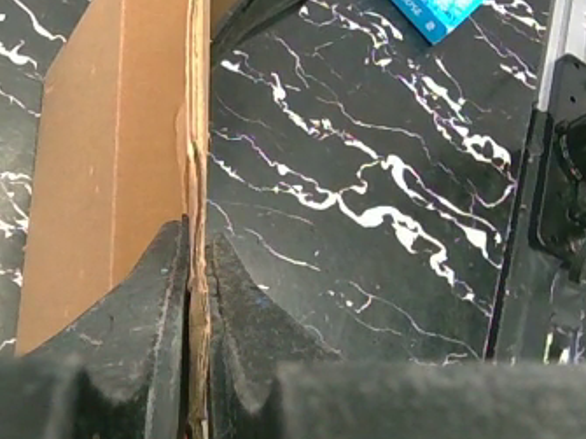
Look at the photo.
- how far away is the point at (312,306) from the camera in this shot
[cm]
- 42.5 centimeters
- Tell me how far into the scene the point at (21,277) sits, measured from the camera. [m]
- 0.345 meters
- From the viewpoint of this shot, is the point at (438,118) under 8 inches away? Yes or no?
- no
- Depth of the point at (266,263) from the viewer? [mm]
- 418 millimeters
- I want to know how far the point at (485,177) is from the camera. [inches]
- 20.9 inches
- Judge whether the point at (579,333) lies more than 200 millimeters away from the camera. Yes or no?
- yes
